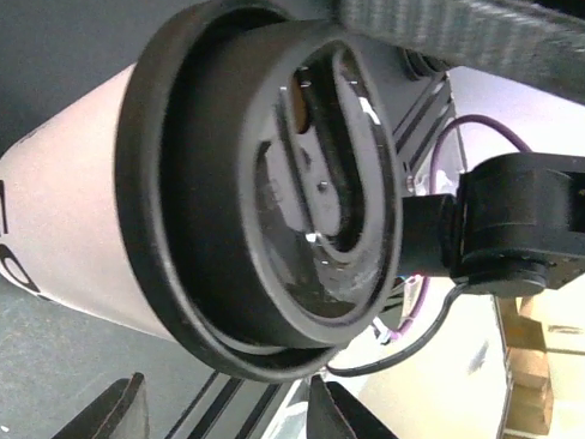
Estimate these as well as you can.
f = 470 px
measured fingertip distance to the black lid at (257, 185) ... 4.6 cm
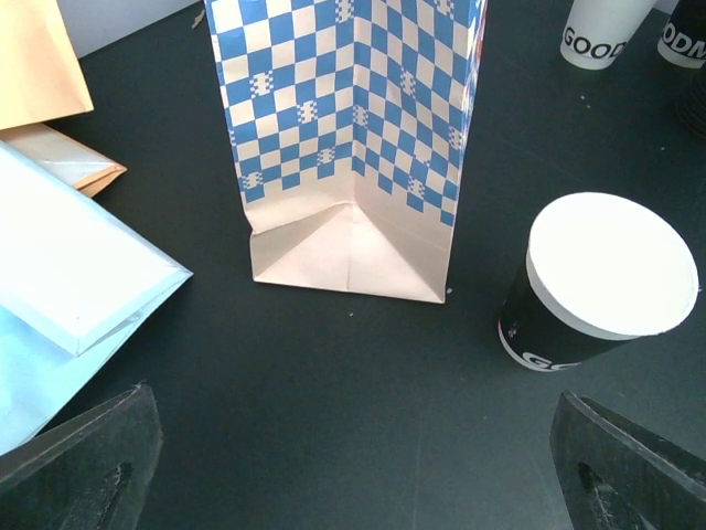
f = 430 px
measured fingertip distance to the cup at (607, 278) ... 18.8 cm
